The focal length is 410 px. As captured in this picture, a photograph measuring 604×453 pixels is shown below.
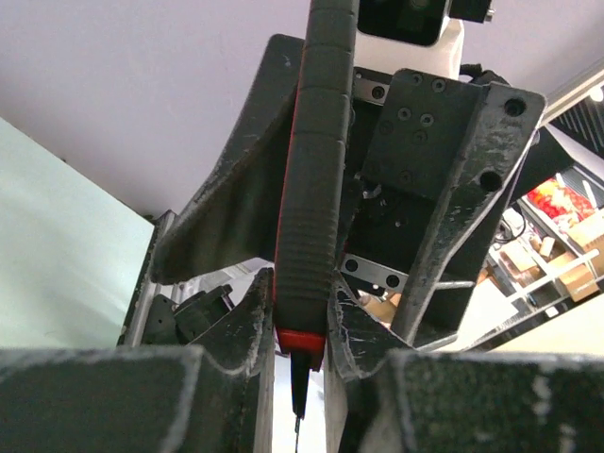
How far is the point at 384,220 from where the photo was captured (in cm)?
17.8

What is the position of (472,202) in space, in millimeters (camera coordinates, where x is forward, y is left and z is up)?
(143, -61, 9)

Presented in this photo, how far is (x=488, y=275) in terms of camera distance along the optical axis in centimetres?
405.0

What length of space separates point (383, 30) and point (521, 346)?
4593 millimetres

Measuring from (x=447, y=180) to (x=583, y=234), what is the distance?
438.5 cm

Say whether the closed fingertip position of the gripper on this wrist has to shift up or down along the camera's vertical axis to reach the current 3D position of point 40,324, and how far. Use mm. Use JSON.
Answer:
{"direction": "down", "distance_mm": 93}

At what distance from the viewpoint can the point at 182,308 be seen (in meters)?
0.494

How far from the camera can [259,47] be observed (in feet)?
2.042

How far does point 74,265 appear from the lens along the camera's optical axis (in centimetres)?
54.5

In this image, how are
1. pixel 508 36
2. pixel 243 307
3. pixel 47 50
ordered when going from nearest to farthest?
pixel 243 307, pixel 47 50, pixel 508 36

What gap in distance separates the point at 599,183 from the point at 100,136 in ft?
15.909

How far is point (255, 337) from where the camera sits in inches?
3.33

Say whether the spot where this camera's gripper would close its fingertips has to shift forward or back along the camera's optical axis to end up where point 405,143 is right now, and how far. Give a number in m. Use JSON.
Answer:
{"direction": "forward", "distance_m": 0.021}

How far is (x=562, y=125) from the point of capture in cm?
463.0

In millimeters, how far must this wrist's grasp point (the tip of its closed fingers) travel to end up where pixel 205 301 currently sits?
363

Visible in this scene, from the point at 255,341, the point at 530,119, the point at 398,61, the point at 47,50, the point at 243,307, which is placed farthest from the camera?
the point at 47,50

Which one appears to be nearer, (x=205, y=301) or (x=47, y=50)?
(x=205, y=301)

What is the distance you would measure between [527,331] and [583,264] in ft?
2.771

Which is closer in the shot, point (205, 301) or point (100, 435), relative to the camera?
point (100, 435)

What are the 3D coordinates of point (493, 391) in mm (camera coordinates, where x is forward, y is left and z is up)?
(32, -15, -13)

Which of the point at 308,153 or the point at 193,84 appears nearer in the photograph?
the point at 308,153

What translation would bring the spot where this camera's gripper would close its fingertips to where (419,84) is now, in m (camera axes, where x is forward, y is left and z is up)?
(0.018, -0.049, 0.077)

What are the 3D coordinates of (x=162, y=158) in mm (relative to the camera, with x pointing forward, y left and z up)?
(718, 245, 121)

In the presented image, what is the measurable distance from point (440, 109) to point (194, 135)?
597 mm

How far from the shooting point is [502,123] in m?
0.146

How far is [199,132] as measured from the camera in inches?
27.48
